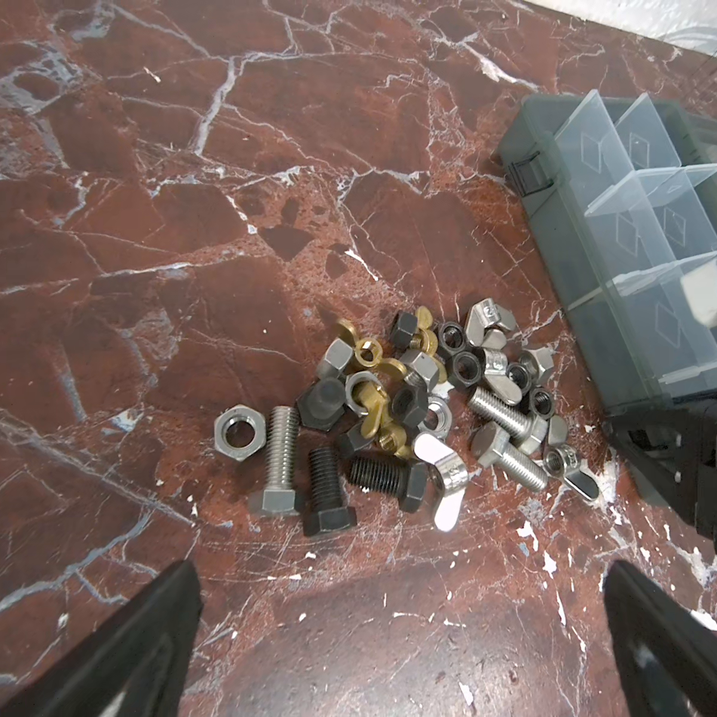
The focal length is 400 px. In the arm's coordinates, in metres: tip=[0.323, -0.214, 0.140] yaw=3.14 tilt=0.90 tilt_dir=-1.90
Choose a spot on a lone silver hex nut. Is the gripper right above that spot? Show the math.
Lone silver hex nut: pixel (239, 428)
Where the gripper would land: (312, 551)
Gap right in the image ~ -0.043 m
Gap up in the image ~ 0.057 m
Image right, in the arm's axes = (cos(yaw), sin(yaw)) = (cos(3.14), sin(3.14)) = (-1.000, 0.002)
Image up, in the arm's axes = (-sin(yaw), cos(yaw)) = (-0.002, -1.000)
Move = gap right * image right + gap up * image up = -0.043 * (-1.000, 0.002) + 0.057 * (-0.002, -1.000) = (0.043, -0.057) m
Goal = tip + move = (0.323, -0.214) + (0.043, -0.057) = (0.366, -0.271) m
Distance to move = sqrt(0.043**2 + (-0.057)**2) = 0.071 m
Lined up (within 0.02 m)? 0.071 >= 0.02, so no
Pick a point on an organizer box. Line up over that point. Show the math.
Organizer box: pixel (541, 205)
Where the gripper would land: (312, 551)
Gap right in the image ~ 0.151 m
Gap up in the image ~ 0.225 m
Image right, in the arm's axes = (cos(yaw), sin(yaw)) = (cos(3.14), sin(3.14)) = (-1.000, 0.002)
Image up, in the arm's axes = (-sin(yaw), cos(yaw)) = (-0.002, -1.000)
Move = gap right * image right + gap up * image up = 0.151 * (-1.000, 0.002) + 0.225 * (-0.002, -1.000) = (-0.151, -0.225) m
Goal = tip + move = (0.323, -0.214) + (-0.151, -0.225) = (0.172, -0.439) m
Distance to move = sqrt((-0.151)**2 + (-0.225)**2) = 0.271 m
Lined up before moving (within 0.02 m)? 0.271 >= 0.02, so no
